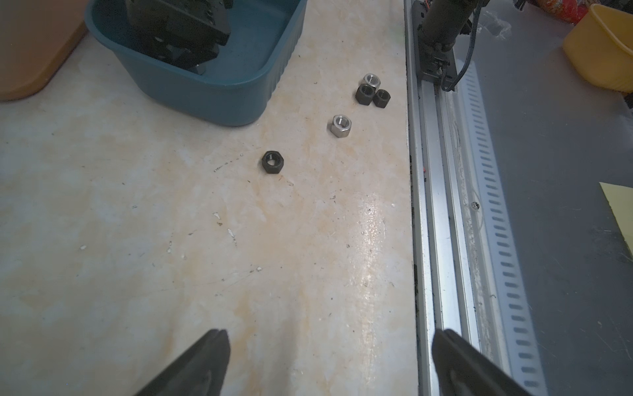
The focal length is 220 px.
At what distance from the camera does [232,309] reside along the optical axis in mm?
185

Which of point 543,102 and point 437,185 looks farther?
point 543,102

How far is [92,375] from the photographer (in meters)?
0.15

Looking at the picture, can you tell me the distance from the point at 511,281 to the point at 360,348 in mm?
191

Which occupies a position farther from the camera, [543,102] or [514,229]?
[543,102]

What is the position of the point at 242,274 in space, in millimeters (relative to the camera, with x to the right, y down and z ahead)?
(-72, 54, 196)

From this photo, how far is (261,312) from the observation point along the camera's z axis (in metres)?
0.19

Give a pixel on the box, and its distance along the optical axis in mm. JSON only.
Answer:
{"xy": [220, 92], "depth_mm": 208}

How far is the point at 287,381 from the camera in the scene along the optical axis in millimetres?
175

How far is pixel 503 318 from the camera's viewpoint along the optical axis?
9.10 inches

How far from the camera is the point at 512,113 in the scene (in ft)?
1.20

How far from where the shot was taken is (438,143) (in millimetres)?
305

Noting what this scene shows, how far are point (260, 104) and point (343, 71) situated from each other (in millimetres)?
150

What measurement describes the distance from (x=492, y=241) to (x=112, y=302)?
1.234ft

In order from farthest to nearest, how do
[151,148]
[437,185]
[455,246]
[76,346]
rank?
[437,185], [455,246], [151,148], [76,346]

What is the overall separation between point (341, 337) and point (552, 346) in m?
0.23

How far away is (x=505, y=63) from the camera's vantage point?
0.42 m

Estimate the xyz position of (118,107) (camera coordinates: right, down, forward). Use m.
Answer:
(-0.212, -0.099, 0.228)
